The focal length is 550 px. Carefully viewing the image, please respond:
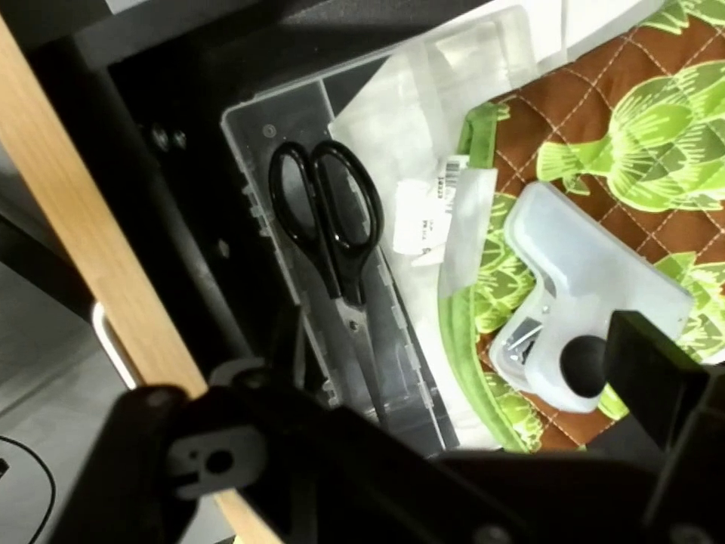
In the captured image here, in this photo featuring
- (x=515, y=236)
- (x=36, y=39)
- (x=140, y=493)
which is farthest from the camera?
(x=515, y=236)

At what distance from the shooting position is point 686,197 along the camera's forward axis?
0.740 ft

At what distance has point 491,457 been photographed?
0.317 ft

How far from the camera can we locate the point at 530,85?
21.0cm

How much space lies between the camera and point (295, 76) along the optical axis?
24.3 centimetres

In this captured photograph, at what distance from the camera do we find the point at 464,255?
215 millimetres

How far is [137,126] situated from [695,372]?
18.0cm

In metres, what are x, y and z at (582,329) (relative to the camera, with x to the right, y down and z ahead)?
(0.079, 0.021, 0.200)

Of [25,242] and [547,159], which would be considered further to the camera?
[25,242]

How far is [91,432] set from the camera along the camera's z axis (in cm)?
115.1

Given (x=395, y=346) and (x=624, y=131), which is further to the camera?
(x=395, y=346)

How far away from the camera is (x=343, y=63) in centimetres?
24.2

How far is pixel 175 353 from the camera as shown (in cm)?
19.0

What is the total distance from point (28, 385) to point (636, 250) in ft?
3.965

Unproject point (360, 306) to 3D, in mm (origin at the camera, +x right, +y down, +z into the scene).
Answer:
(-1, 16, 263)

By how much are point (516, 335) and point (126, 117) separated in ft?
0.536

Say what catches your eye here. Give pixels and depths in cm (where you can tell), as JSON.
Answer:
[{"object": "brown quilted cloth", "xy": [703, 136], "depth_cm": 21.6}, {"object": "clear plastic tray", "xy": [280, 113]}]

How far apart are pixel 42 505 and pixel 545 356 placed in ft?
4.394
